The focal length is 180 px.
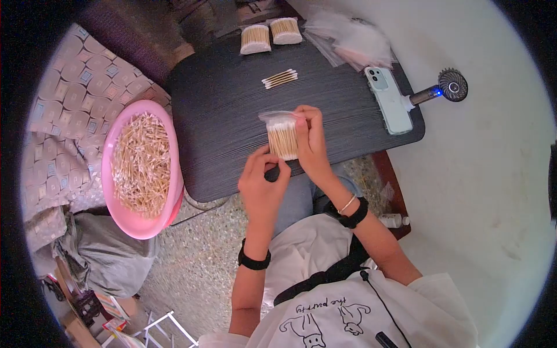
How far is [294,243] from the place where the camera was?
15.02 inches

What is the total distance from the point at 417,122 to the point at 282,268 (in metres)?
0.46

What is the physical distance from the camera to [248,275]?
11.63 inches

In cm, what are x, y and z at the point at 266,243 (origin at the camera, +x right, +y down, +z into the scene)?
(-4.4, 10.3, 29.4)

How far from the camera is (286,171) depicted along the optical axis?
0.952ft

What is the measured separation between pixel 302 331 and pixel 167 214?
0.33 meters

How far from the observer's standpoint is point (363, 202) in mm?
314

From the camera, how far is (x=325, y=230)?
16.81 inches

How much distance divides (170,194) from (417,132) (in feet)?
1.82

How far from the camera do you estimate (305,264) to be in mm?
350

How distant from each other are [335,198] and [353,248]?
6.04 inches

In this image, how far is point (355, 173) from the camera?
82.5 cm

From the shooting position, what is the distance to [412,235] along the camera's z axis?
64.0cm

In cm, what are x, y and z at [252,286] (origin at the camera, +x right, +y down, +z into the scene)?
(-7.5, 19.5, 29.5)

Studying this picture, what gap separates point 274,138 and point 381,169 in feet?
2.19

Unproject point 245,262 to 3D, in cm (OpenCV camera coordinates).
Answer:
(-8.4, 14.2, 29.5)

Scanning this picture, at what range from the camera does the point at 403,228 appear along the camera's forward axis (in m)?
0.69
